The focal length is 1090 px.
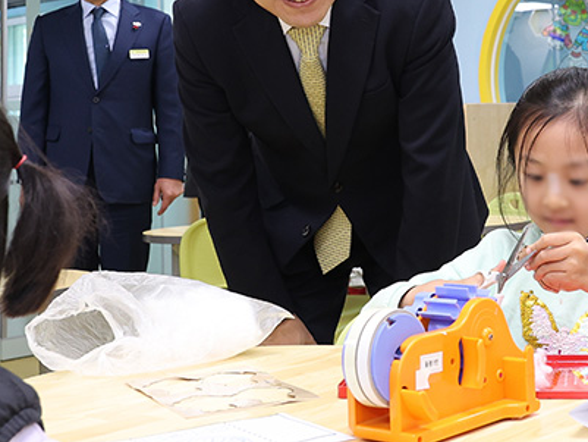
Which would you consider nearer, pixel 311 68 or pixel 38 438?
pixel 38 438

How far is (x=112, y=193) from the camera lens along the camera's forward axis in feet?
14.3

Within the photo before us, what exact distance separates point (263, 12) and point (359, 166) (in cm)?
36

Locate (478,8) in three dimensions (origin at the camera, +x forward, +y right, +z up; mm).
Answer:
(6538, 1117, 1286)

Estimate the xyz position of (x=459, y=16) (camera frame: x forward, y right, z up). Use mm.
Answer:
(6604, 1012, 1245)

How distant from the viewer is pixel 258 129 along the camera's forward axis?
208 centimetres

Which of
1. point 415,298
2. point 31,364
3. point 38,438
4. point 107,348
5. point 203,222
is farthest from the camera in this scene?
point 31,364

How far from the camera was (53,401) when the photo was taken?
1.33 metres

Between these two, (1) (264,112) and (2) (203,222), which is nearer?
(1) (264,112)

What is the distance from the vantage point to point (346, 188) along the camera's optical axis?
7.04ft

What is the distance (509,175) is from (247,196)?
56 cm

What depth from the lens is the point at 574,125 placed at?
1679 millimetres

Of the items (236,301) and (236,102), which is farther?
(236,102)

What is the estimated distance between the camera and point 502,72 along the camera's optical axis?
21.5ft

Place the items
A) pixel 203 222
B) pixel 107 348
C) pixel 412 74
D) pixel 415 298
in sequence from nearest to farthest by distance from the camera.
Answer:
pixel 415 298 < pixel 107 348 < pixel 412 74 < pixel 203 222

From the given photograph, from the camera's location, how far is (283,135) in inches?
81.5

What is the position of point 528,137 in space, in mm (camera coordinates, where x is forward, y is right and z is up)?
(1709, 368, 132)

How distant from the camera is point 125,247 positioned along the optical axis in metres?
4.23

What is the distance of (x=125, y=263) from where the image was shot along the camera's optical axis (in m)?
4.20

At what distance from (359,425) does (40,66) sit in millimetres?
3599

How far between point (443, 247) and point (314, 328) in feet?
1.28

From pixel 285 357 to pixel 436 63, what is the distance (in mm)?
701

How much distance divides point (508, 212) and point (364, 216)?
188 cm
